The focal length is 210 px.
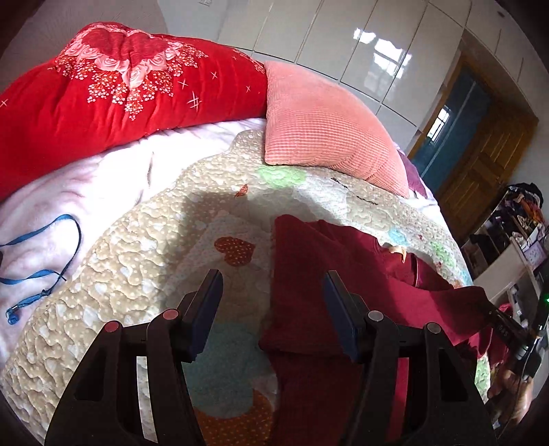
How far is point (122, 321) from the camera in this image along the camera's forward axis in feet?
0.43

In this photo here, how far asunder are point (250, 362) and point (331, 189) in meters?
0.32

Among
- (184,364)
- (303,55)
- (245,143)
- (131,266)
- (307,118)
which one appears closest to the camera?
(184,364)

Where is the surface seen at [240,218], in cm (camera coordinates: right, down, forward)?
(-4.0, -0.8, 27.2)

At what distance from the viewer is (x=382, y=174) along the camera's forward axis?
449mm

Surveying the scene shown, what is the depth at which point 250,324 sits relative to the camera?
0.18 metres

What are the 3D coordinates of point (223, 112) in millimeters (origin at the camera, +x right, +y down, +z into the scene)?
(-112, -261, 432)

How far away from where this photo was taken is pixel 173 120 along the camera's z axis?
1.087 ft

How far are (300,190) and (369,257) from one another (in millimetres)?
157

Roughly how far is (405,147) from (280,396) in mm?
2207

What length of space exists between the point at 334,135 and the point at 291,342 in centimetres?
35.6

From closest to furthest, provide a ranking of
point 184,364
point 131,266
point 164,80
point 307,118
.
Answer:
point 184,364 < point 131,266 < point 164,80 < point 307,118

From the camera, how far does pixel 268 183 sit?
1.121ft

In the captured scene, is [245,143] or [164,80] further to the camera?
[245,143]

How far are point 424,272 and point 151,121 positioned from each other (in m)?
0.55

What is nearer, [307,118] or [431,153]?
[307,118]

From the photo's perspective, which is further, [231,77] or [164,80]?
[231,77]

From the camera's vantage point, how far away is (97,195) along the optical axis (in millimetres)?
213

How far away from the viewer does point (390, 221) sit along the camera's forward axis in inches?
15.63

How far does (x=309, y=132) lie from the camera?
355 millimetres

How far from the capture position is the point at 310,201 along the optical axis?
0.34m

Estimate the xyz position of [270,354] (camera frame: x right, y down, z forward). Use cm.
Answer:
(-0.1, 11.3, 15.8)

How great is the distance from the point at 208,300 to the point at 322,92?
0.47 meters
